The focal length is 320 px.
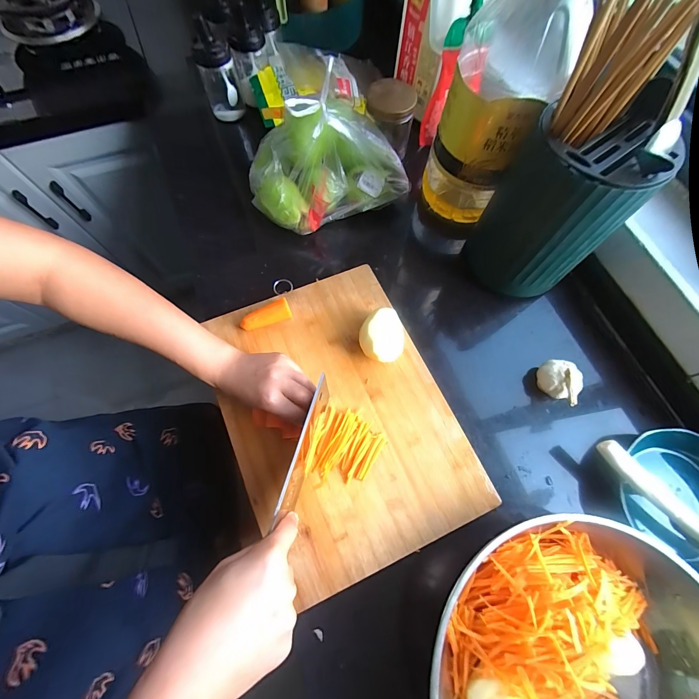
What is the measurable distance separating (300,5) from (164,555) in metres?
0.948

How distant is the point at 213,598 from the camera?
0.745 ft

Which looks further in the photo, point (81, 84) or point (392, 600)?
point (81, 84)

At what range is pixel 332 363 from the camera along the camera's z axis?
440 mm

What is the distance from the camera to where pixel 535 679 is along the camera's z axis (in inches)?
11.67

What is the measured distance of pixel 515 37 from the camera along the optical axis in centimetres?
40.0

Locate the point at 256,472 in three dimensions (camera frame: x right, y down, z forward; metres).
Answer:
(-0.115, 0.152, 0.392)

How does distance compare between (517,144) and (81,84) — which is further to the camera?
(81,84)

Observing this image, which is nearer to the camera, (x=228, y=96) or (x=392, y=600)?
(x=392, y=600)

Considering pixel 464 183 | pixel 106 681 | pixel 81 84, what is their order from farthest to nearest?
pixel 81 84, pixel 464 183, pixel 106 681

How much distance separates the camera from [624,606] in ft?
1.076

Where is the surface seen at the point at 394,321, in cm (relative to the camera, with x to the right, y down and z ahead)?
(6.0, -3.6, 42.1)

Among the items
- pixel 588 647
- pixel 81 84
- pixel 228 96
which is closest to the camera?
pixel 588 647

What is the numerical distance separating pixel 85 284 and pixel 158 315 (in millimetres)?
67

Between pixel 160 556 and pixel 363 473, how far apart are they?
298 mm

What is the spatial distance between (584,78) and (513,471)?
0.437 meters

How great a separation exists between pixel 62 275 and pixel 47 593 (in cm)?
28.6

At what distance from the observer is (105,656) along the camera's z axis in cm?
33.5

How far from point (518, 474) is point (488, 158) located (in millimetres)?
430

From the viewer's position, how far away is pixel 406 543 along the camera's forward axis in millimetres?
367

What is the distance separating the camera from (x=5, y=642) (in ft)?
0.851

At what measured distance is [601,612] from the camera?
30.9 cm

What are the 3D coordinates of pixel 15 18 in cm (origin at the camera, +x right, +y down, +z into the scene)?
(-63.4, -62.8, 61.1)
